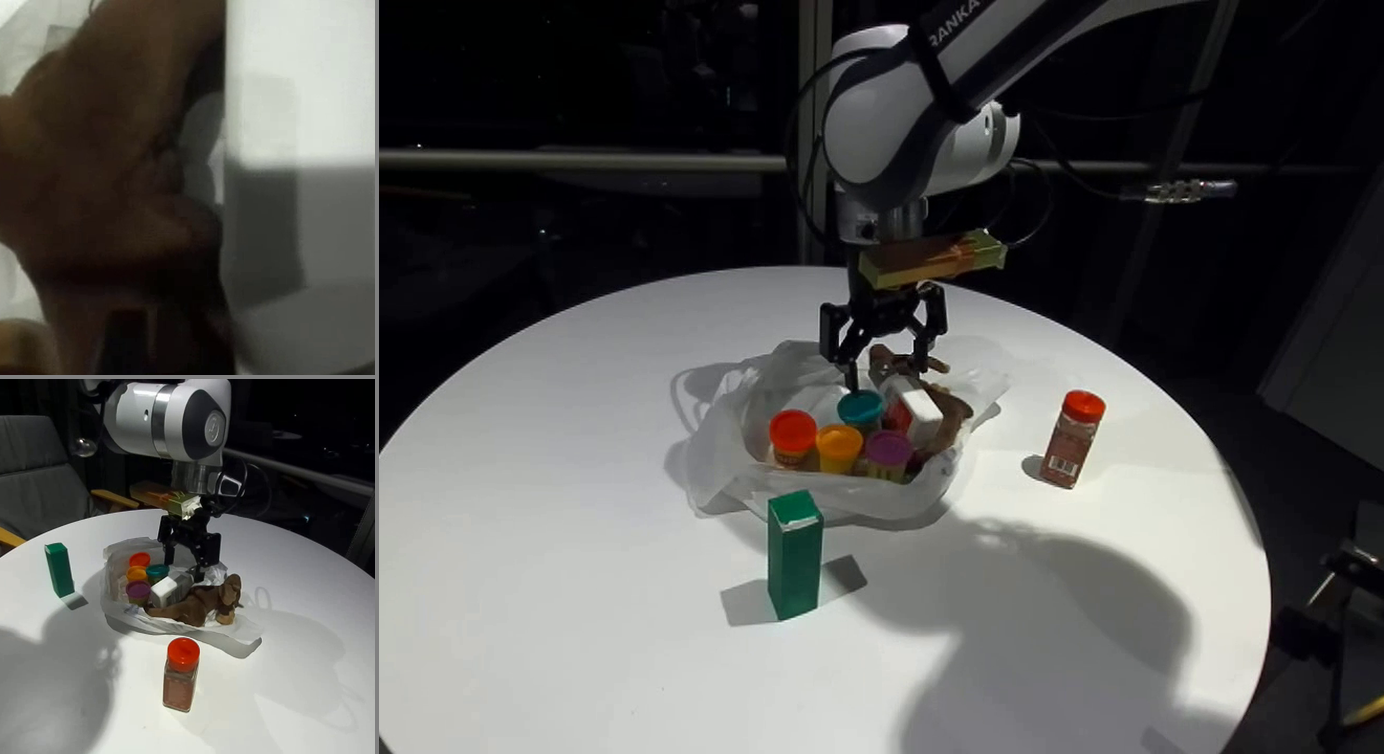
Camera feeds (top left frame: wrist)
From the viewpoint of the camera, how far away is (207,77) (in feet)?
0.623

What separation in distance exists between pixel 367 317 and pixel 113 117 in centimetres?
7.2

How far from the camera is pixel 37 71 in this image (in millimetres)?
191

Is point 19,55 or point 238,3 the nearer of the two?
point 238,3

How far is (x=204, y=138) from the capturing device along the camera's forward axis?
0.718 ft

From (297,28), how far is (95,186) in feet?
0.198

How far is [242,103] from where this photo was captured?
0.150 m

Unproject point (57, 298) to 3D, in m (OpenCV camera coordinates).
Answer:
(-0.031, 0.026, 0.186)

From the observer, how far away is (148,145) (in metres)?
0.182

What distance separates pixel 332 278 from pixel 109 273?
59 millimetres

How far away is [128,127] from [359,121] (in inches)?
2.23

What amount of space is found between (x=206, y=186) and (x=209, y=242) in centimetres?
3.6

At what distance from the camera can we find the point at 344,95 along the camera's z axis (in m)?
0.145

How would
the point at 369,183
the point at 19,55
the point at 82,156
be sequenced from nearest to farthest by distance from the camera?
the point at 369,183, the point at 82,156, the point at 19,55

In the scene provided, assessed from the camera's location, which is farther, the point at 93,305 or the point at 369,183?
the point at 93,305

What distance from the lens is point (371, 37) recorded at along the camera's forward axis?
0.145 metres

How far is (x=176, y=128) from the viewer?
7.43 inches

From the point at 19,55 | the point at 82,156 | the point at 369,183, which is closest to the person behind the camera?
the point at 369,183

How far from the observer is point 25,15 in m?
0.233

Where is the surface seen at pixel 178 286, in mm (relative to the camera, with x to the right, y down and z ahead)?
(-2, 23, 185)

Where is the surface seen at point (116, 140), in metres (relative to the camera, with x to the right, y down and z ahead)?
(-0.016, -0.010, 0.180)
